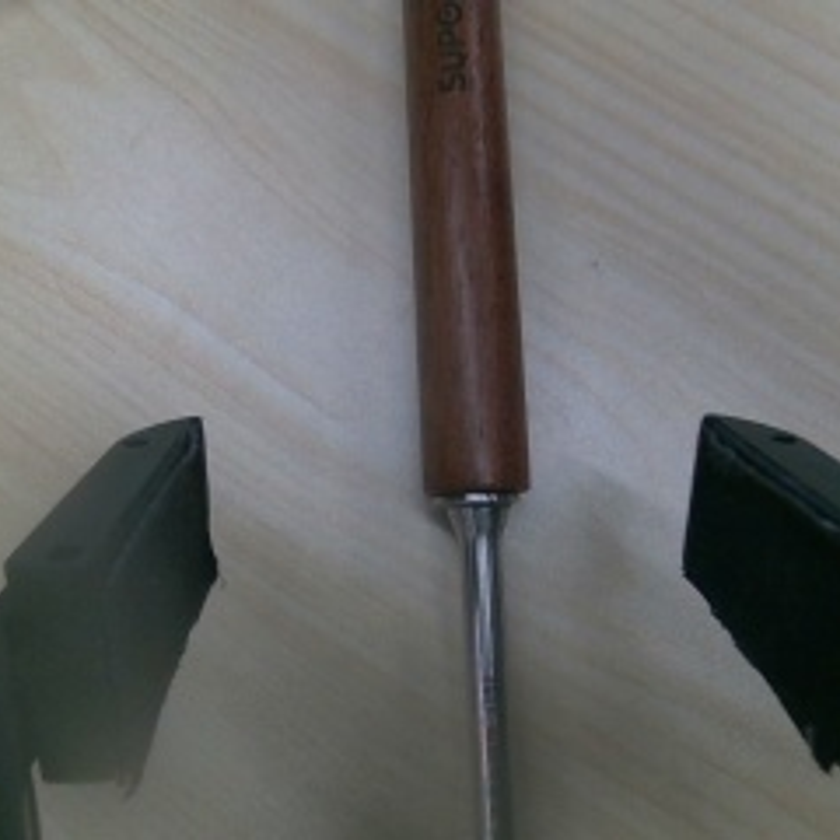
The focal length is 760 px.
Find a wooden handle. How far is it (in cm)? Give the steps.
Location: (477, 460)
Opposite edges: (413, 249), (511, 244)
Apparent size = sqrt((511 - 413)**2 + (249 - 244)**2) = 98 px
Real size ~ 1.6 cm
Depth = focal length * real size / apparent size = 760 * 1.6 / 98 = 12.4 cm
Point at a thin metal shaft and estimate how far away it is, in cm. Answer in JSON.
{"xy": [477, 512], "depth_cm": 12.0}
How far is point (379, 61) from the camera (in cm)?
14.7
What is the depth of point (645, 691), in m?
0.124
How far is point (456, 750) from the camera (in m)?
0.125
